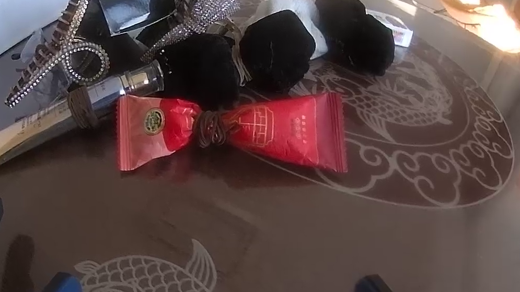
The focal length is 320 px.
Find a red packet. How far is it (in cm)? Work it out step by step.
Pixel: (301, 129)
Edge pixels: (118, 132), (343, 132)
Apparent size = 343 - 118 = 225 px
Actual size ≈ 12.7 cm
Depth = focal length * actual size / apparent size = 320 * 12.7 / 225 = 18.1 cm
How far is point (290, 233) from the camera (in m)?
0.15
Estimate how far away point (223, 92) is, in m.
0.19
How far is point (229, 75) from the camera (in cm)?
18.8
